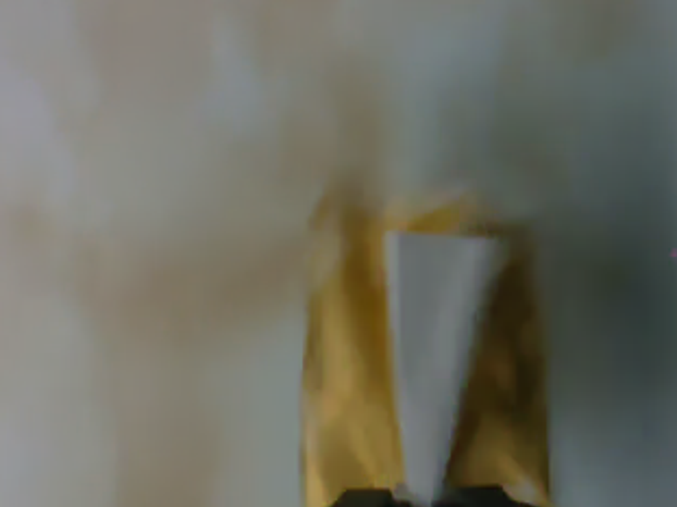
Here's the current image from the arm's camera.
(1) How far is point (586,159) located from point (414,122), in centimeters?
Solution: 7.1 cm
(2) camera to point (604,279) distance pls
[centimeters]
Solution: 38.7 cm
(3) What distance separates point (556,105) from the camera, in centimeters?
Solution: 38.4 cm
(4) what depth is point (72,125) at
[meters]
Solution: 0.416 m
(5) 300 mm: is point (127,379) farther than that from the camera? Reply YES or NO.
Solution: YES
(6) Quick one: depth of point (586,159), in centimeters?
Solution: 38.4 cm
